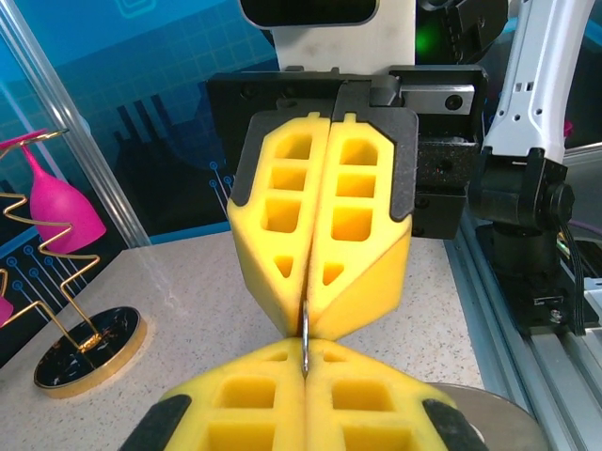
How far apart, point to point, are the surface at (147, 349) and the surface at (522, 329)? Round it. 47 cm.
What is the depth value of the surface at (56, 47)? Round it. 72 cm.
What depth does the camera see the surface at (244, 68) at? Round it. 68 cm.
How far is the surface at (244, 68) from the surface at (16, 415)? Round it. 64 cm.
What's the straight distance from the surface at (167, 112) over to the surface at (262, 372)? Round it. 77 cm.
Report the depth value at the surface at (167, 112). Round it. 75 cm.
